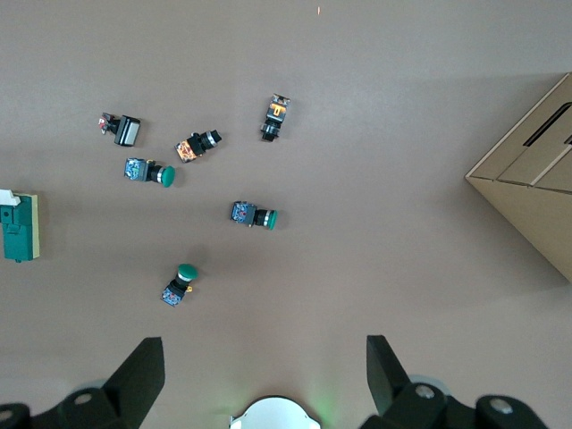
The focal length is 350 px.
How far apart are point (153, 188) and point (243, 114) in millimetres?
213

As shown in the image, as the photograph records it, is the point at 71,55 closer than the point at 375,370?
No

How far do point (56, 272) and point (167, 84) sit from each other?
0.420 meters

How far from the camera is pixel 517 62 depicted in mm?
588

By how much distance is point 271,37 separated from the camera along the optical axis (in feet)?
1.909

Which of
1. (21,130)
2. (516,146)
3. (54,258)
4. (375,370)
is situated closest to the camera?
(375,370)

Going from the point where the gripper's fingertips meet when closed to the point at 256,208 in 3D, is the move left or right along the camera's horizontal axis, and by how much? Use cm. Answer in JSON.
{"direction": "left", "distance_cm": 4.6}

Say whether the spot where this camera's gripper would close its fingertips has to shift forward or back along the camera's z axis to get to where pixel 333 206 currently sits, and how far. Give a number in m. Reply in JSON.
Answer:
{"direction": "forward", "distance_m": 0.475}

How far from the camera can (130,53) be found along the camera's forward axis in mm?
587

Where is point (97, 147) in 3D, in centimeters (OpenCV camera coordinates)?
(-34.2, -12.2, 61.8)

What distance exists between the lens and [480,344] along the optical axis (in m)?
0.694

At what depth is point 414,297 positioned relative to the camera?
67.4 centimetres

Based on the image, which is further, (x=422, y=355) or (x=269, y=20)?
(x=422, y=355)

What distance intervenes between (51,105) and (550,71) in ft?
2.856

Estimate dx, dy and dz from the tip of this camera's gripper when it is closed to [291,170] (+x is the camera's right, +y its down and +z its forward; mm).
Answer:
(17, -142, 462)

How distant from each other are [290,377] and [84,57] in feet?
2.338

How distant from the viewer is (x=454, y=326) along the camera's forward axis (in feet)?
2.252

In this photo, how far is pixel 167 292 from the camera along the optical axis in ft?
2.114

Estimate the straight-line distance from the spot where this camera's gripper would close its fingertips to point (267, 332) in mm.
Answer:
555

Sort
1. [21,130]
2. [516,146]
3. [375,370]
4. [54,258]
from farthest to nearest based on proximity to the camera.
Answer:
1. [54,258]
2. [21,130]
3. [516,146]
4. [375,370]

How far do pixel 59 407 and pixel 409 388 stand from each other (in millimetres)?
106

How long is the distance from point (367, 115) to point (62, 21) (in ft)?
1.782

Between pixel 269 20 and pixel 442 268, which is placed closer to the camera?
pixel 269 20

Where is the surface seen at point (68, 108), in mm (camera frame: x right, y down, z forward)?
(-388, -190, 605)

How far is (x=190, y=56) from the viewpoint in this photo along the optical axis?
588 millimetres

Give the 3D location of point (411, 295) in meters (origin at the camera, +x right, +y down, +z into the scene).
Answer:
(0.241, 0.155, 0.673)

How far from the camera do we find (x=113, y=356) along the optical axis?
701 millimetres
